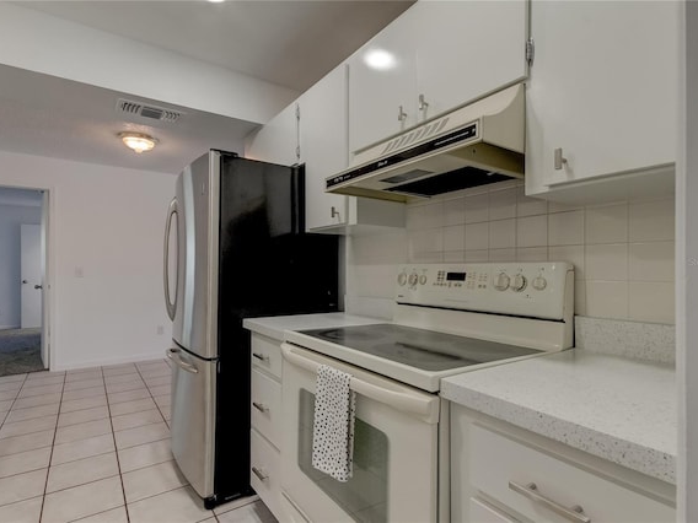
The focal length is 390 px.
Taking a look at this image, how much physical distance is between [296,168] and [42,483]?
2.09 m

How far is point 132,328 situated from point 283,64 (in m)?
3.58

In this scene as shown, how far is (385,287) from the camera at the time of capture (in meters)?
2.06

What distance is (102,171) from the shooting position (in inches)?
171

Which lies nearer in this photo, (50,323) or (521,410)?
(521,410)

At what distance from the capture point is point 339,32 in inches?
89.5

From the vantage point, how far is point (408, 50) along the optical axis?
1.52m

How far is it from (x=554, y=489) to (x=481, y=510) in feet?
0.60

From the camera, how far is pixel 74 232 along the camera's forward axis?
4205mm

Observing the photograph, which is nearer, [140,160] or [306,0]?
[306,0]

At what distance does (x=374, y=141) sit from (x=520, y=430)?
4.16 feet

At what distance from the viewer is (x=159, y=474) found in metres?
2.05

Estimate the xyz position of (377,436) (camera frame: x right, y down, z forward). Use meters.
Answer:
(0.08, 0.48, 1.07)

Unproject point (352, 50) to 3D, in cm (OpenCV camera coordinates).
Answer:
(2, -135, 248)

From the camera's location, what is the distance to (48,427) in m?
2.60

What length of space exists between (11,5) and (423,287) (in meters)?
2.59

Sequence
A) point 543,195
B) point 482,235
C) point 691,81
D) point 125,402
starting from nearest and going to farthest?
point 691,81 < point 543,195 < point 482,235 < point 125,402

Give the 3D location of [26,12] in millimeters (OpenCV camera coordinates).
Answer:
(-1734, -1338, 2042)

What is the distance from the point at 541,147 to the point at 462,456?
0.85 m

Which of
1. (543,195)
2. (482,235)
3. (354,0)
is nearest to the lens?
(543,195)

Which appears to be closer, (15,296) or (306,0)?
(306,0)

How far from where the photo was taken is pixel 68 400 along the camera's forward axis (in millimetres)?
3135

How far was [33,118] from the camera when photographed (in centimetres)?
296
